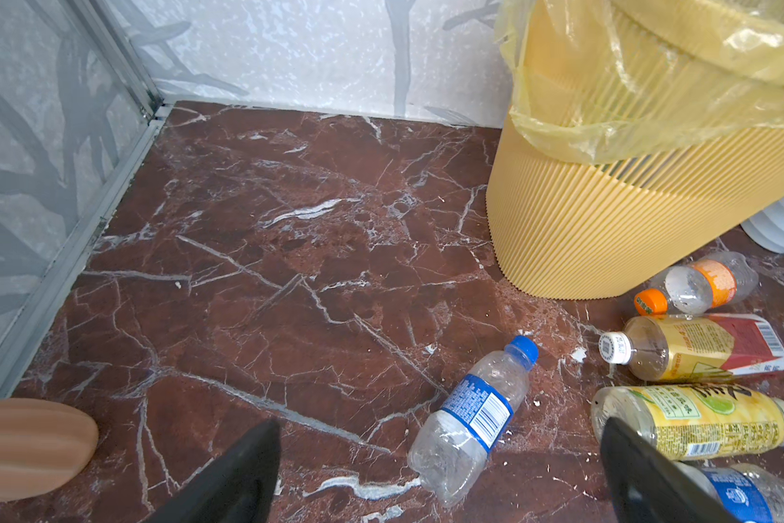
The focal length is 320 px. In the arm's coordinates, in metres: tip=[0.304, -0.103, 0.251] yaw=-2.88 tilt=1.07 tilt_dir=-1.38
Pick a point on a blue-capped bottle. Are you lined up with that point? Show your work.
Blue-capped bottle: pixel (472, 411)
Spot straight below the gripper: (400, 475)
Offset right in the image ~ 0.056 m
Offset up in the image ~ 0.041 m
Image right, in the arm's axes = (cos(yaw), sin(yaw)) = (cos(-2.88), sin(-2.88)) = (-0.966, -0.259)
Image up, in the arm's axes = (-sin(yaw), cos(yaw)) = (0.259, -0.966)
Move = offset right * image right + offset up * image up = 0.056 * (-0.966, -0.259) + 0.041 * (0.259, -0.966) = (-0.043, -0.054) m
Target = tip + move = (0.304, -0.103) + (-0.043, -0.054) = (0.261, -0.157) m
Length of the move = sqrt((-0.043)**2 + (-0.054)**2) = 0.069 m
Lined up (within 0.02 m)? 0.069 >= 0.02, so no
